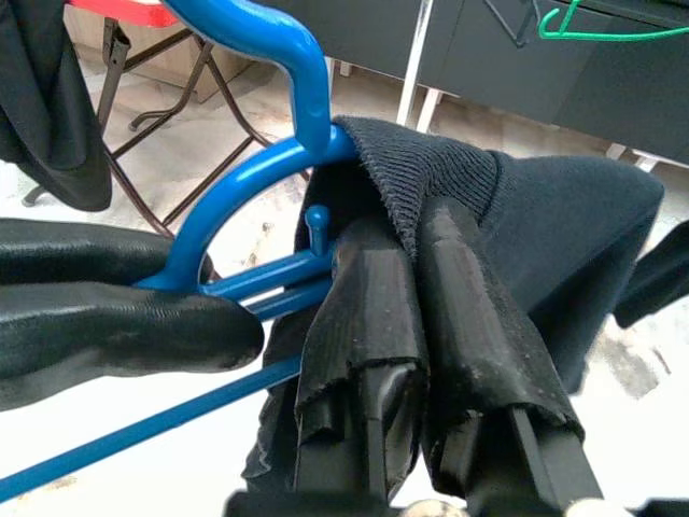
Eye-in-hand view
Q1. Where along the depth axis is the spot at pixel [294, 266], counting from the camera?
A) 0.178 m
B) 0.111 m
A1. B

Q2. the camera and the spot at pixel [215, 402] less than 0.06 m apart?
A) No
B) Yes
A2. A

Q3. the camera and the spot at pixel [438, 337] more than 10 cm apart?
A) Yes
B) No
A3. B

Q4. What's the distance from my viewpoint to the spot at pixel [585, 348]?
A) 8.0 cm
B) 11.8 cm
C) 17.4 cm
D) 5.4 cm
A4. C

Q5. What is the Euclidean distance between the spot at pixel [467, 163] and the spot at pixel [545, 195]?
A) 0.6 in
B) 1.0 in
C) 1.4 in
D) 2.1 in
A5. C

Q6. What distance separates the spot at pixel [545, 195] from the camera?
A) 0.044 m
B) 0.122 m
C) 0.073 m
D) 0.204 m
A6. B

